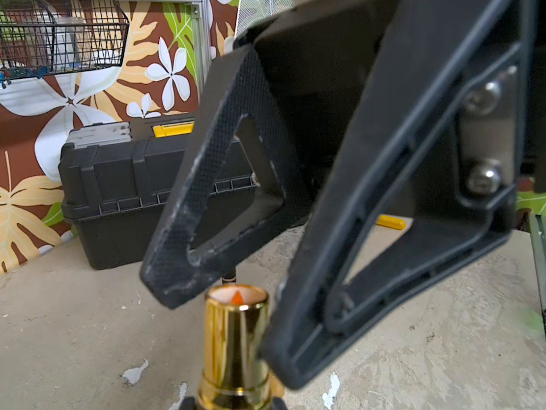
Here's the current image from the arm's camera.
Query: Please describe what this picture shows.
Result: The picture shows a black two-fingered gripper above a worn, light-coloured surface, near a shiny gold cylindrical object with an orange-red tip inside, with a black case and a floral-patterned backdrop behind.
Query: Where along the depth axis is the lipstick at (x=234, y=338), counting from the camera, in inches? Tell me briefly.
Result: Around 2.8 inches.
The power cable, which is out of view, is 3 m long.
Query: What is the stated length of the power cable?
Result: The power cable is stated to be 3 m long.
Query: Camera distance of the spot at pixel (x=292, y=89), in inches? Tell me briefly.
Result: Around 4.6 inches.
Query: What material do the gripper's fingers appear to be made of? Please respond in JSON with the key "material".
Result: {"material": "plastic"}
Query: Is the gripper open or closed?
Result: It is open.
